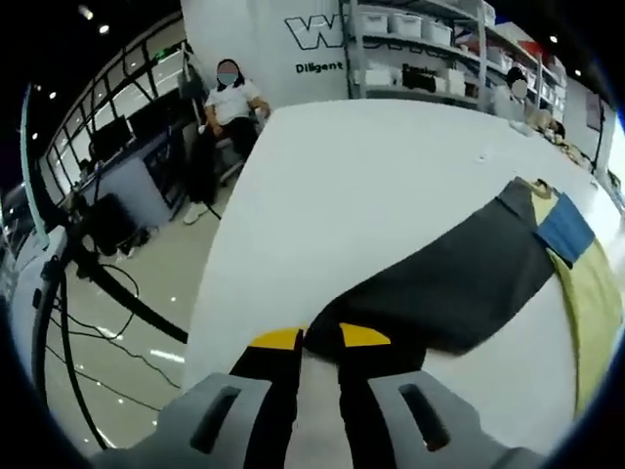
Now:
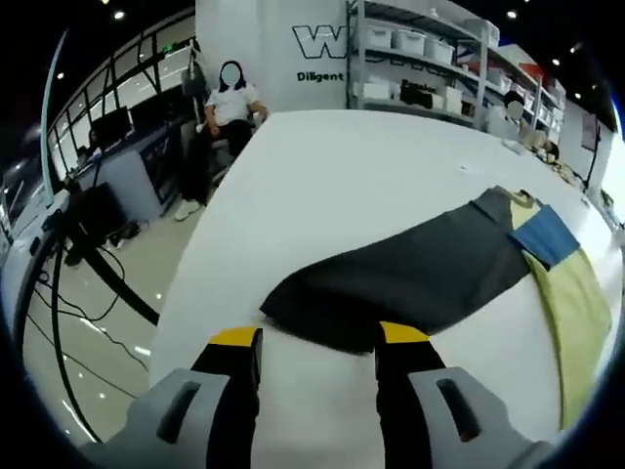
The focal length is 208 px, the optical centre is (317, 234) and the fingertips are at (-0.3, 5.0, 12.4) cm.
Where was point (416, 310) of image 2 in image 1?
[451, 323]
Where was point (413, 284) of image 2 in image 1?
[453, 299]
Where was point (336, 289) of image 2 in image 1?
[378, 313]
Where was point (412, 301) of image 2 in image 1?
[449, 314]
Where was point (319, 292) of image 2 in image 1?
[362, 314]
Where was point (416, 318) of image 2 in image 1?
[451, 331]
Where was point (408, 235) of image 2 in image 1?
[442, 243]
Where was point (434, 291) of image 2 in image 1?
[472, 304]
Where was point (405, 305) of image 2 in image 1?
[441, 319]
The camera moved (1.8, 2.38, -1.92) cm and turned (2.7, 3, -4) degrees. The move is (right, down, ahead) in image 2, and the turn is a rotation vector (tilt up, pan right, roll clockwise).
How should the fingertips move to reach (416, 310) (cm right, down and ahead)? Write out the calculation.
Match in image 1: (451, 323)
Lens distortion: too large to triangulate
Estimated depth ≈ 13.9 cm
Right of the camera ≈ 7.6 cm
Down from the camera ≈ 5.8 cm
From the fingertips = (right, down, depth) − fingertips = (7.6, 5.8, 13.9) − (-0.3, 5.0, 12.4) = (7.9, 0.8, 1.5) cm
Between the fingers? no
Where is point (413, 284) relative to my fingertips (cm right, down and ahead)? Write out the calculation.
Match in image 1: (453, 299)
Lens distortion: too large to triangulate
Estimated depth ≈ 15.7 cm
Right of the camera ≈ 8.0 cm
Down from the camera ≈ 4.2 cm
From the fingertips = (right, down, depth) − fingertips = (8.0, 4.2, 15.7) − (-0.3, 5.0, 12.4) = (8.3, -0.8, 3.3) cm
Between the fingers? no
